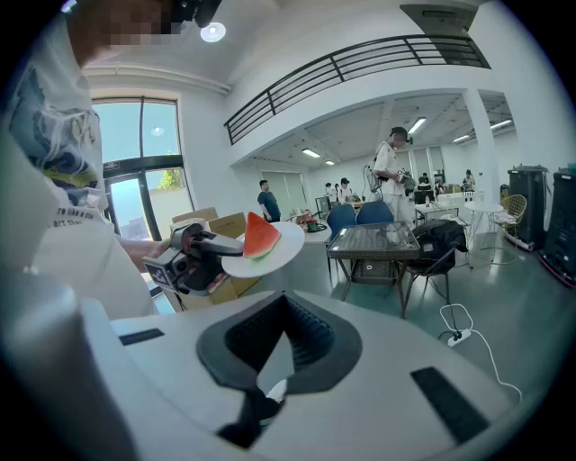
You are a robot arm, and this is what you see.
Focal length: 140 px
In this picture, how far from the camera is the plate located at x=279, y=248? (in metres) 0.21
In this picture, how far from the camera is the spot at x=345, y=148? (in metres) 4.47
In this picture, how far from the camera is the spot at x=253, y=168? (in metres) 4.00
In this picture, how far from the camera is the watermelon located at x=260, y=237? (in metres) 0.21
In this picture, how far from the camera is the spot at x=202, y=259? (in metres) 0.22
In this picture, how far from the camera is the spot at x=274, y=212? (in metres) 3.22
Along the viewing direction, how far away is the spot at x=220, y=111? (in metres) 2.94
